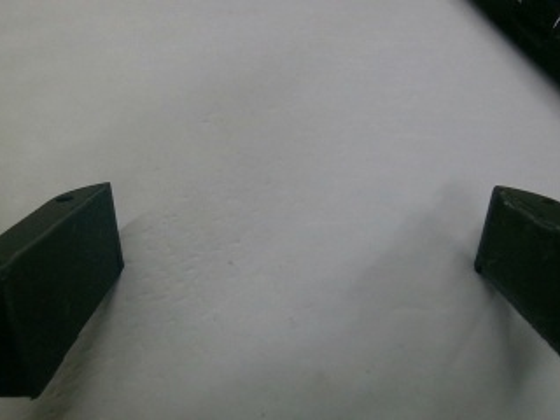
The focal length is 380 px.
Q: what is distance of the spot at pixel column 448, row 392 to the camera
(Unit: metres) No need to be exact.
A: 0.09 m
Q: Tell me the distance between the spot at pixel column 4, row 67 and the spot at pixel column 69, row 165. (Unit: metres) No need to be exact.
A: 0.05 m
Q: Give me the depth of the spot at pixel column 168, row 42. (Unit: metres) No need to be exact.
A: 0.13 m
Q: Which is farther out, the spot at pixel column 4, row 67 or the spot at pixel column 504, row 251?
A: the spot at pixel column 4, row 67
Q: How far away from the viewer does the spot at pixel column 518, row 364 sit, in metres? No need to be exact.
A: 0.09 m
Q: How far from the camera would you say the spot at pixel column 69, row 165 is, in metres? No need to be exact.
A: 0.11 m
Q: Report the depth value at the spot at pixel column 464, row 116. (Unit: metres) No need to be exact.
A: 0.12 m
